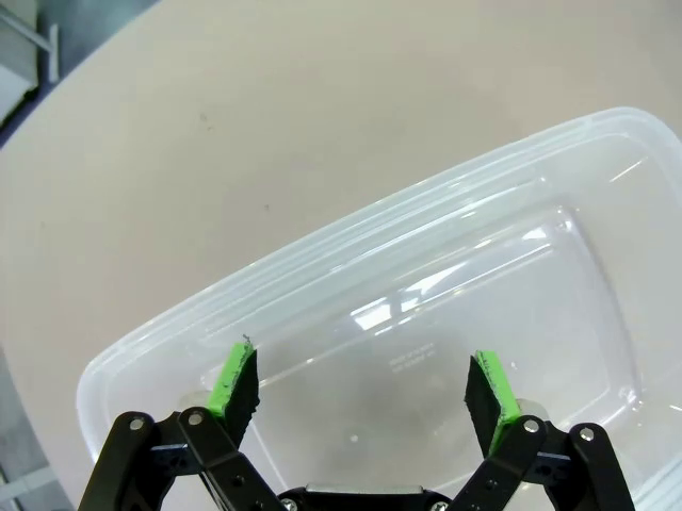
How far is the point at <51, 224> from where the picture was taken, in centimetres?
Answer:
24.1 cm
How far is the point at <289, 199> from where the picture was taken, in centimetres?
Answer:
22.2 cm
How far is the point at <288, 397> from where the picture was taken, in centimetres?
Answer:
21.0 cm
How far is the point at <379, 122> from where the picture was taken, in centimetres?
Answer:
22.2 cm
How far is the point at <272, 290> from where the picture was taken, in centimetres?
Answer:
21.6 cm
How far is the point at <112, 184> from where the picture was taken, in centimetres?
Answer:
23.7 cm
